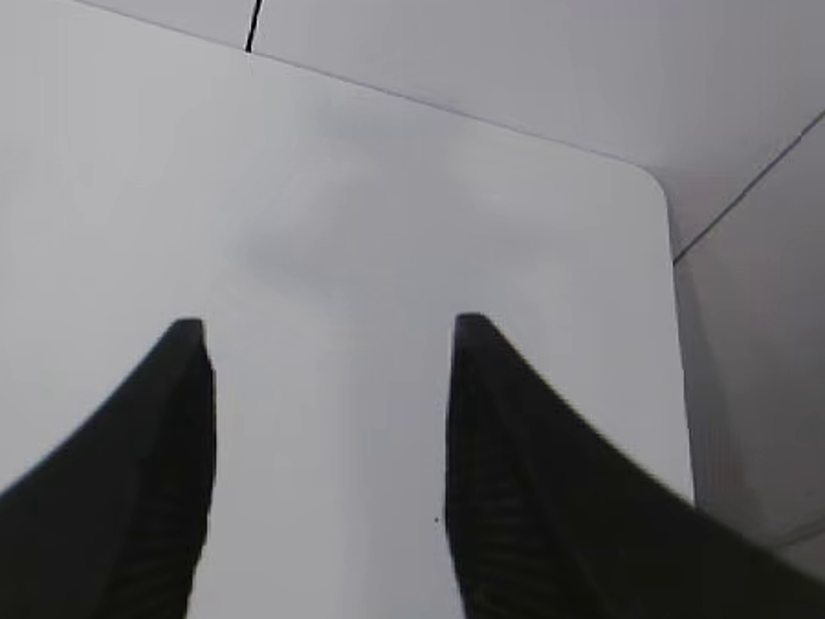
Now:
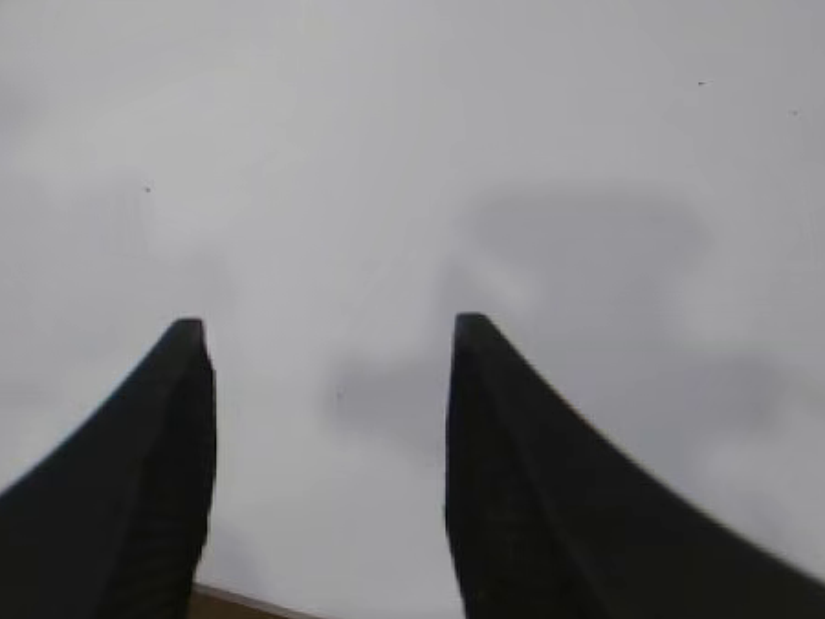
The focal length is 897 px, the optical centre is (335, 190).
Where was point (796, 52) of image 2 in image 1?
hidden
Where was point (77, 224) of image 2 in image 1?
out of view
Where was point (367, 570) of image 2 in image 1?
out of view
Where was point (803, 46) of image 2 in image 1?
hidden
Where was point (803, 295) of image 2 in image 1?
out of view
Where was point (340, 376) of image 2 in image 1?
out of view
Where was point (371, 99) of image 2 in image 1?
hidden
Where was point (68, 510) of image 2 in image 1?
on the gripper
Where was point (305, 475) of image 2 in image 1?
out of view
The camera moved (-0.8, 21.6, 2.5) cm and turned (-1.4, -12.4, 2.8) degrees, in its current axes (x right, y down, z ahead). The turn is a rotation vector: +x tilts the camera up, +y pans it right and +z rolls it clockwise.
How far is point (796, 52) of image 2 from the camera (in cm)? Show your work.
Same point in image 1: hidden, so can't triangulate
Depth by eye ≈ 42.6 cm
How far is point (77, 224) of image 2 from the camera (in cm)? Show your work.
Same point in image 1: out of view, so can't triangulate
Depth by eye ≈ 36.8 cm
